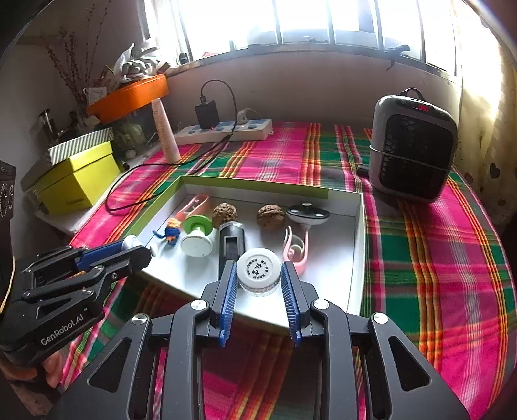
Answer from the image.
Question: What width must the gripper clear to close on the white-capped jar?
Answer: 2.6 cm

